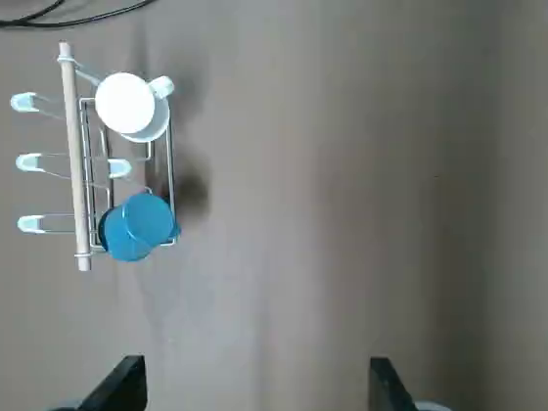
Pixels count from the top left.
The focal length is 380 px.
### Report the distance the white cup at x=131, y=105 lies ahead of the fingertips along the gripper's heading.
11.4 inches.

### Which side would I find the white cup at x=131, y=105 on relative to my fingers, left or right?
Left.

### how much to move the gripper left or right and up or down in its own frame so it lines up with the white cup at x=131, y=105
Left by 6.4 inches; up by 6.6 inches.

